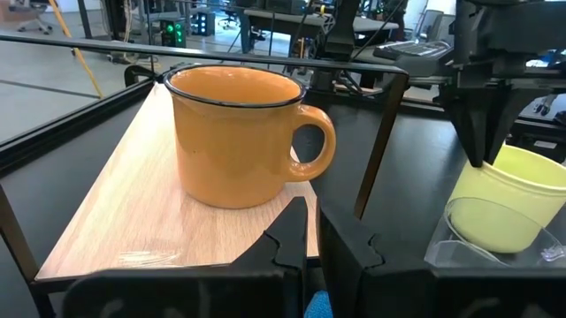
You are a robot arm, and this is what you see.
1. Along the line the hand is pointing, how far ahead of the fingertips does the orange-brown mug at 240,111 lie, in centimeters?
approximately 9.1 cm
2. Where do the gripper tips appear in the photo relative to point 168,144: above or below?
below
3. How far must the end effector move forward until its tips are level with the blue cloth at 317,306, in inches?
approximately 2.2 in
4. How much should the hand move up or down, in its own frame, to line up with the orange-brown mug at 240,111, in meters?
up by 0.022 m
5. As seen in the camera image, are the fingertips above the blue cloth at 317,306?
yes
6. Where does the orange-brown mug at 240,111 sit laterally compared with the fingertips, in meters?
left by 0.039 m
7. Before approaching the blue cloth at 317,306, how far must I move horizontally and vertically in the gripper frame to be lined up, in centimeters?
right by 1.2 cm, down by 10.6 cm
